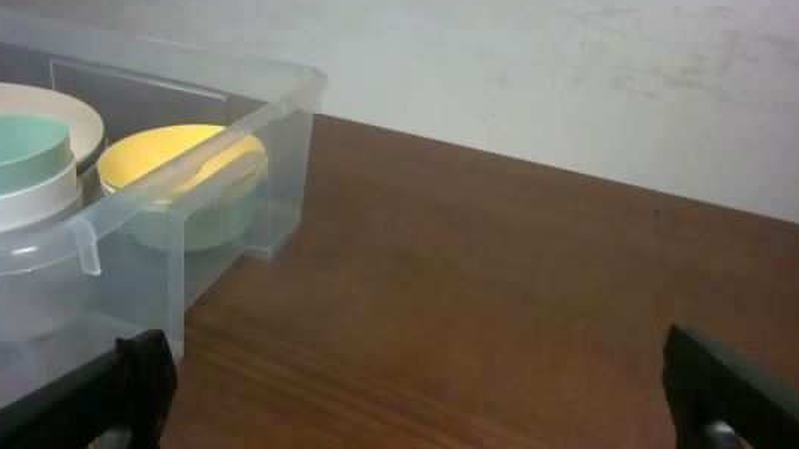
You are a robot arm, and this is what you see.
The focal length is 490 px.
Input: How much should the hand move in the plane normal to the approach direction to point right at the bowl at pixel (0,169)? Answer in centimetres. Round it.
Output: 20 centimetres to the left; 2 centimetres down
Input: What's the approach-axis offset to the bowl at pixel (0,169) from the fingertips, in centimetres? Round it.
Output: 14 centimetres
